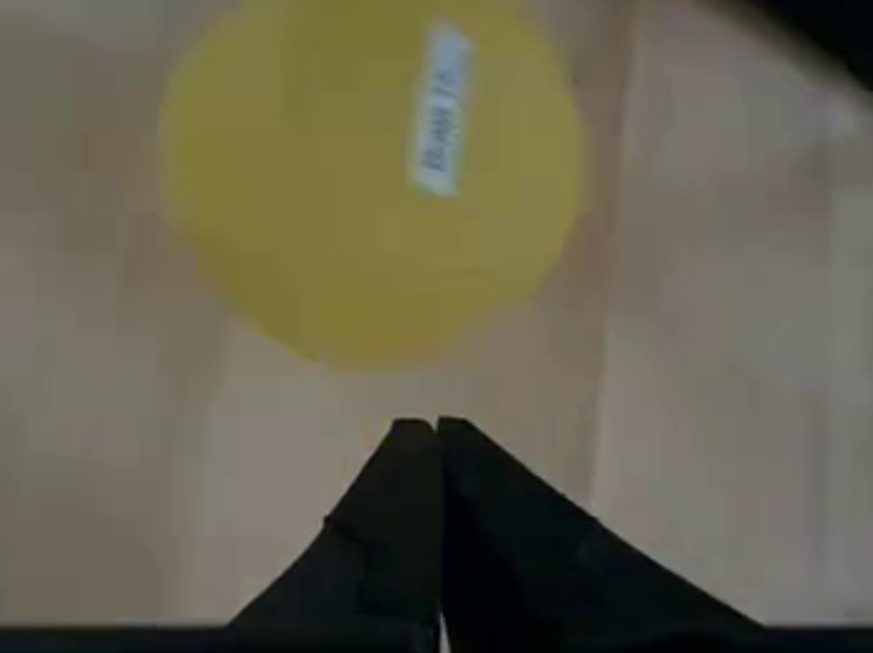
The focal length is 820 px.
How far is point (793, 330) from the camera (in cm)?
33.6
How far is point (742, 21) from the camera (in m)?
0.362
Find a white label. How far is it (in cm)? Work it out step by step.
Location: (446, 79)
Opposite edges: (432, 193), (451, 27)
Size in the image = √((451 − 432)² + (193 − 27)²) = 167 px
Actual size ≈ 4.5 cm
Depth = focal length × actual size ÷ size in the image = 820 × 4.5 ÷ 167 = 22.1 cm
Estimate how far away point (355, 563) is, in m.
0.067
